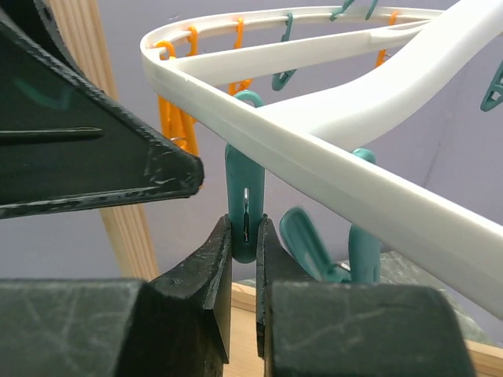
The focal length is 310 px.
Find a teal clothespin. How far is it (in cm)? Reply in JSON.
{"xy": [245, 174], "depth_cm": 12.2}
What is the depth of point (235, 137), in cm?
10.7
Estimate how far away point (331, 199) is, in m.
0.084
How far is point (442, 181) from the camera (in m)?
0.590
